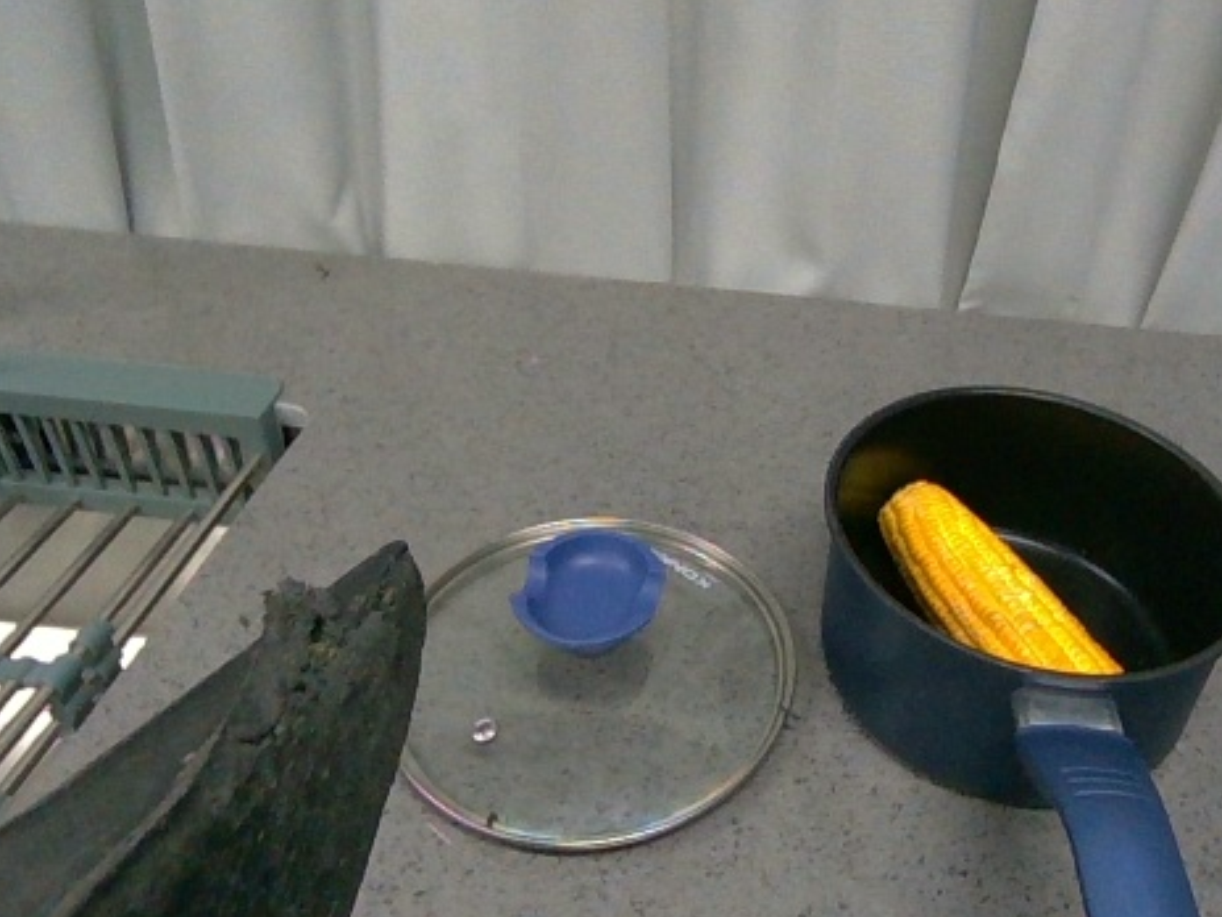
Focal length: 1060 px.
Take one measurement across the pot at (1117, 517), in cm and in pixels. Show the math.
Actual size ≈ 13.5 cm
Opposite edges: (832, 675), (1191, 708)
Size in the image = √((1191 − 832)² + (708 − 675)²) = 361 px
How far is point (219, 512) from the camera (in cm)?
57.2
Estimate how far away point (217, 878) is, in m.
0.068
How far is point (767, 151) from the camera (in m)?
0.673
